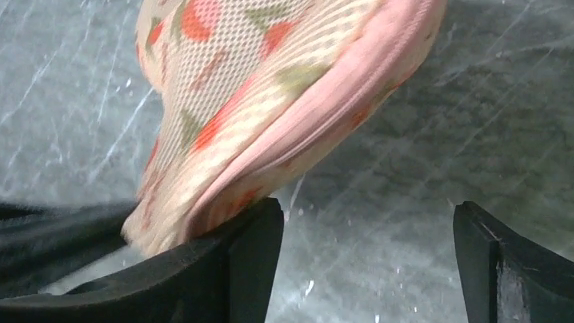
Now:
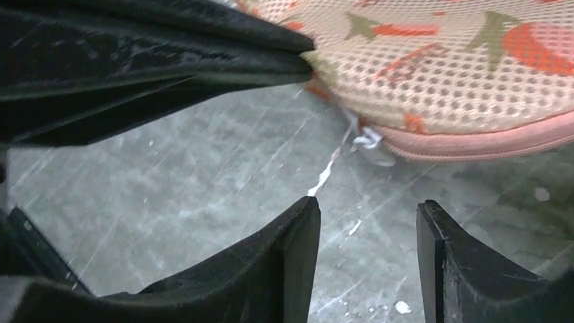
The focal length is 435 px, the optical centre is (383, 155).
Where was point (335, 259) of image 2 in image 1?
[296, 318]
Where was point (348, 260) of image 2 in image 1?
[307, 319]
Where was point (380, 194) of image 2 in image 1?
[329, 256]
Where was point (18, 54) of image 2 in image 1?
out of view
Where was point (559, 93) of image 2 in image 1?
moved
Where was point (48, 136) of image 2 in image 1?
moved
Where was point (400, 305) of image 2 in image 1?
out of view
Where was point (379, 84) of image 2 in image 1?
moved
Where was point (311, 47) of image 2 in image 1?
moved
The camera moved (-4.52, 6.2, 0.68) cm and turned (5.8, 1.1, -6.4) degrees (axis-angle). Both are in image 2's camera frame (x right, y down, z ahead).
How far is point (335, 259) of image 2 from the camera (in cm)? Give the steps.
In image 1: (296, 318)
Lens distortion: small
Without the rotation = (296, 318) rotated by (-5.8, -1.1, 6.4) degrees = (262, 359)
Disparity in y = 359 − 259 = 100 px
Pixels from centre = 359 − 155 = 204 px
Depth = (focal length × move down − pixels from centre × move ahead) ÷ disparity = (435 × 6.2 − 204 × 0.68) ÷ 100 = (2697 − 138.72) ÷ 100 = 2558.28 ÷ 100 = 25.6 cm
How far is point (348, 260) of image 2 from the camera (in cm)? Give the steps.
In image 1: (307, 319)
Lens distortion: small
Without the rotation = (307, 319) rotated by (-5.8, -1.1, 6.4) degrees = (274, 362)
Disparity in y = 362 − 260 = 102 px
Pixels from centre = 362 − 155 = 207 px
Depth = (focal length × move down − pixels from centre × move ahead) ÷ disparity = (435 × 6.2 − 207 × 0.68) ÷ 102 = (2697 − 140.76) ÷ 102 = 2556.24 ÷ 102 = 25.1 cm
